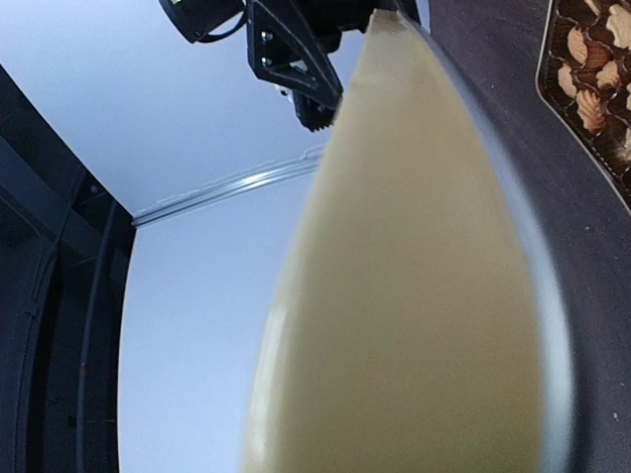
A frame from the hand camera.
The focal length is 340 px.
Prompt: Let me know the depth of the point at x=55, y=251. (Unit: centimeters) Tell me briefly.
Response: The point at x=55, y=251 sits 252.5 centimetres from the camera.

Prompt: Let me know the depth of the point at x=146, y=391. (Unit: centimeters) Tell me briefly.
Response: The point at x=146, y=391 sits 69.8 centimetres from the camera.

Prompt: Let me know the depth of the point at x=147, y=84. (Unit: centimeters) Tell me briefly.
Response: The point at x=147, y=84 sits 67.9 centimetres from the camera.

